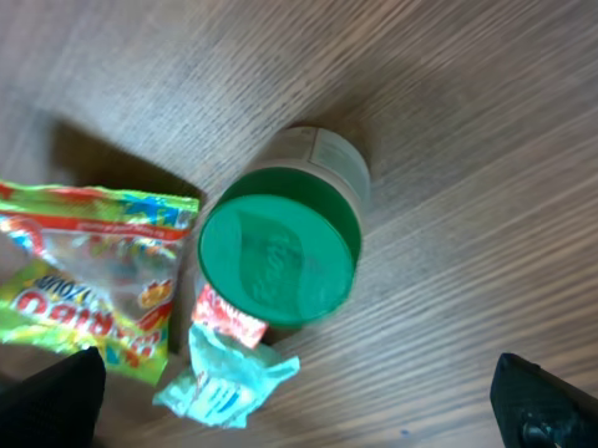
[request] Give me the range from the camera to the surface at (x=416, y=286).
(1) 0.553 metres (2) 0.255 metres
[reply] 2
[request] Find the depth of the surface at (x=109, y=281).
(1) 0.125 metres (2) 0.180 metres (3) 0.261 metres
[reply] 3
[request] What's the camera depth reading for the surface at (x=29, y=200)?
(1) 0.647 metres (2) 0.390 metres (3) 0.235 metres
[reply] 3
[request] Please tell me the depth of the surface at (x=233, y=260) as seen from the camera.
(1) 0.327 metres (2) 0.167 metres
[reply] 2
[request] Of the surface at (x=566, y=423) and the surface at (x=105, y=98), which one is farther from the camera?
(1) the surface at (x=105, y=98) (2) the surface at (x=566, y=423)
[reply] 1
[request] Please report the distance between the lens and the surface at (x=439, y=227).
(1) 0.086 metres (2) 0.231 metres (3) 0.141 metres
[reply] 2
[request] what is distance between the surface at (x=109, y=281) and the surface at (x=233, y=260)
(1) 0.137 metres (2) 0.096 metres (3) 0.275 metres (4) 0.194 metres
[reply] 1
